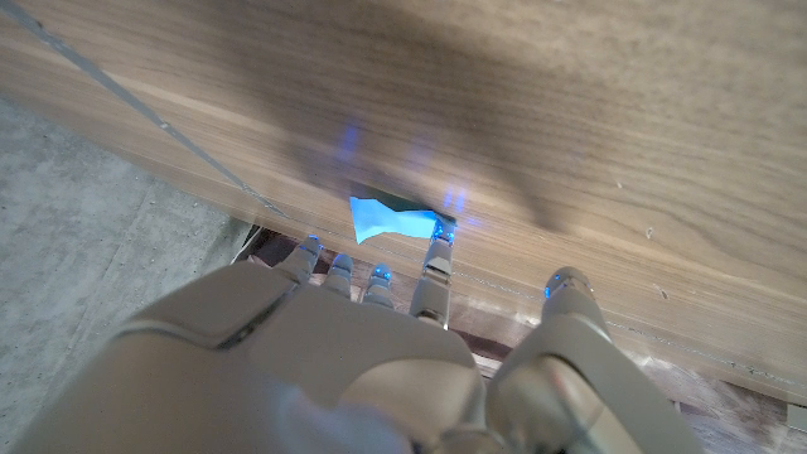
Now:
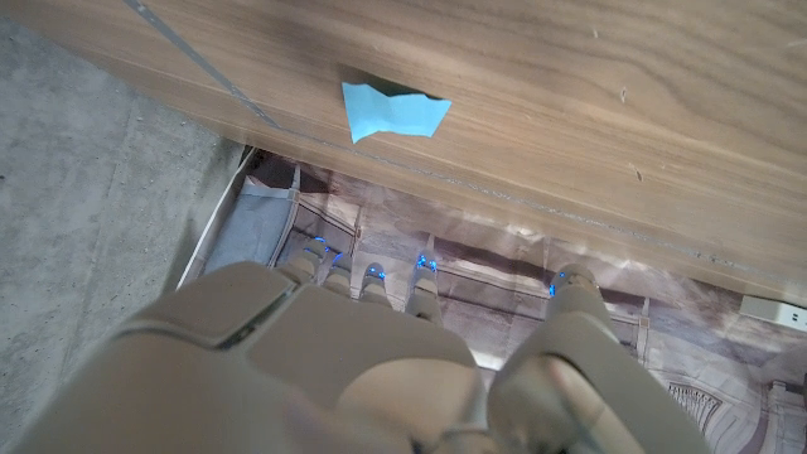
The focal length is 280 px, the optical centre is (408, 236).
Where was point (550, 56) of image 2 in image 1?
[568, 196]
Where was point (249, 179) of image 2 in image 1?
[251, 258]
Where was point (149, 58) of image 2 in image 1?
[169, 158]
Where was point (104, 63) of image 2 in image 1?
[128, 157]
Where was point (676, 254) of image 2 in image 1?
[705, 359]
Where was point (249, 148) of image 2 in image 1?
[256, 227]
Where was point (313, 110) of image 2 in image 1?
[320, 208]
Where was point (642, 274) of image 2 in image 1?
[668, 373]
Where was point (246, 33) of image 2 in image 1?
[260, 150]
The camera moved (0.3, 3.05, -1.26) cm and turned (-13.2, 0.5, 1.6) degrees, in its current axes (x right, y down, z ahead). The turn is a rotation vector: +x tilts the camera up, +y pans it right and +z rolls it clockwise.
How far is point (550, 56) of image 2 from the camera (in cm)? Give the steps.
Match in image 1: (568, 196)
Lens distortion: small, but non-square pixels can throw off triangulation
Depth ≈ 12.7 cm
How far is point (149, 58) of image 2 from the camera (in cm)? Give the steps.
Match in image 1: (169, 158)
Lens distortion: small, but non-square pixels can throw off triangulation
Depth ≈ 28.1 cm
